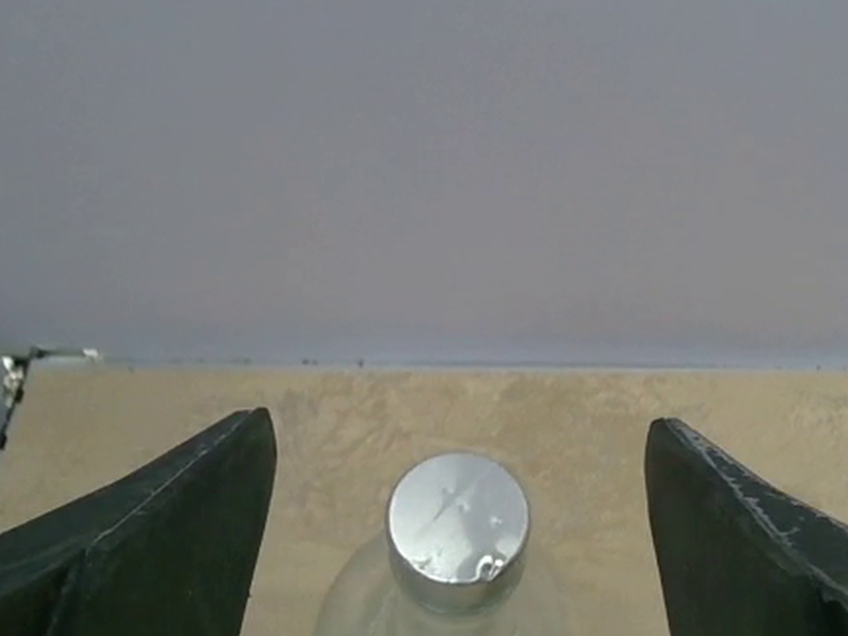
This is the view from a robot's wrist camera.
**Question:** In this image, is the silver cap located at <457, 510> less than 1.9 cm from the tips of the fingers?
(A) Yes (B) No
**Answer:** (B) No

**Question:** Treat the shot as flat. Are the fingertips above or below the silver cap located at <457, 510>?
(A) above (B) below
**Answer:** (A) above

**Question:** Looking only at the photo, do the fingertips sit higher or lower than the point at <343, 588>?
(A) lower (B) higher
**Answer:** (B) higher

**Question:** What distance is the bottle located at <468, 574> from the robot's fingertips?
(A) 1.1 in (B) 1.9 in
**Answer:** (B) 1.9 in

